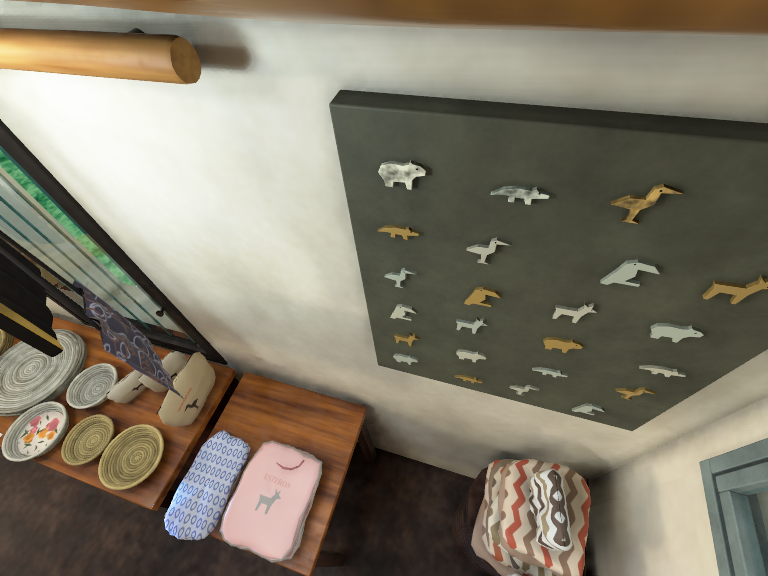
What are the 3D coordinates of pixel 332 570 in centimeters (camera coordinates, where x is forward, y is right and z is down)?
(156.2, -22.0, 120.4)

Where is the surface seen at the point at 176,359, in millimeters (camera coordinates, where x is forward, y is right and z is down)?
(1289, -730, 252)

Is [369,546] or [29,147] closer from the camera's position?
[29,147]

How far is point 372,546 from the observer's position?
1603 millimetres

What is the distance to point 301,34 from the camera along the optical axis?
383 millimetres

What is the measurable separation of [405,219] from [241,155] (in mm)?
266

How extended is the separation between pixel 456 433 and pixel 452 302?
32.72 inches

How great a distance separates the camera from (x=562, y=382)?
71.5cm

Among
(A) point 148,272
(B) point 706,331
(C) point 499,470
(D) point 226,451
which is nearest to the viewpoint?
(B) point 706,331

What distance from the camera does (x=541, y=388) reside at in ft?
2.492

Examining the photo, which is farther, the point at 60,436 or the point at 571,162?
the point at 60,436

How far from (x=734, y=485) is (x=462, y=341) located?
1.716ft

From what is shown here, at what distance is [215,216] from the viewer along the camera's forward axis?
68.7 centimetres

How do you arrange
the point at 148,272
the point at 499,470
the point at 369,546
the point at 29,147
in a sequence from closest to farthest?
1. the point at 29,147
2. the point at 148,272
3. the point at 499,470
4. the point at 369,546

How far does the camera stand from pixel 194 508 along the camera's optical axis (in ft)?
3.607

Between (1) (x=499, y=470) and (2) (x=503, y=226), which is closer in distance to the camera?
(2) (x=503, y=226)

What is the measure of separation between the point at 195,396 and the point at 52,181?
0.758 m

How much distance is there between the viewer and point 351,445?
3.949 ft

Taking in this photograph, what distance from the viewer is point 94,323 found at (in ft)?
2.431

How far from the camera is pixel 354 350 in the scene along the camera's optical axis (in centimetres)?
98.0

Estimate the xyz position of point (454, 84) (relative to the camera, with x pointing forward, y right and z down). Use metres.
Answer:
(0.376, 0.072, -0.209)

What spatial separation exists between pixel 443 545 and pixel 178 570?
1.160 meters

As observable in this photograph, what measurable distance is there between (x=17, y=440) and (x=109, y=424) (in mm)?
331
